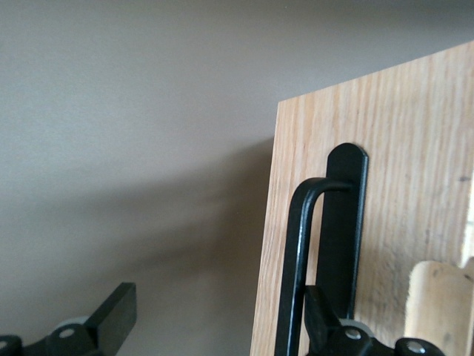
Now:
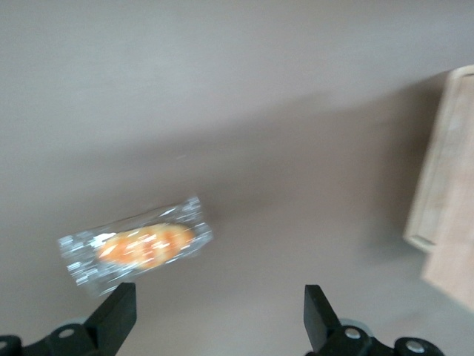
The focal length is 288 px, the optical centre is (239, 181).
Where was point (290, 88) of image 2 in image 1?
[57, 167]
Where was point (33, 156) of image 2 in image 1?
out of view
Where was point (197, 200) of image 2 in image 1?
out of view
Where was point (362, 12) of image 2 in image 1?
[160, 72]
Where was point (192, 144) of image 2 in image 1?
out of view
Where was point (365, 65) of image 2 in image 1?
[174, 133]
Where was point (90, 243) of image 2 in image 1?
out of view
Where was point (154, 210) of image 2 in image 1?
out of view
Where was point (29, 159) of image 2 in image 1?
out of view
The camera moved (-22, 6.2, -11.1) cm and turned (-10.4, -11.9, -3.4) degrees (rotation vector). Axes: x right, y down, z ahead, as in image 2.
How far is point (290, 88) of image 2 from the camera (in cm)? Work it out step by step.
Same point in image 1: (57, 167)
Lens distortion: small
Without the rotation = (57, 167) rotated by (10.4, 11.9, 3.4) degrees = (131, 109)
Disparity in x = 131 - 290 = -159 px
Pixels from centre = 131 - 239 = -108 px
Depth = (focal length * move right - pixels from centre * move ahead) / disparity = (288 * (-22) - (-108) * (-11.1)) / (-159) = (-6336 - 1198.8) / (-159) = -7534.8 / (-159) = 47.4 cm
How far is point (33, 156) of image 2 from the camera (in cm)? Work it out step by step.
Same point in image 1: out of view, so can't triangulate
Depth by eye ≈ 39.4 cm
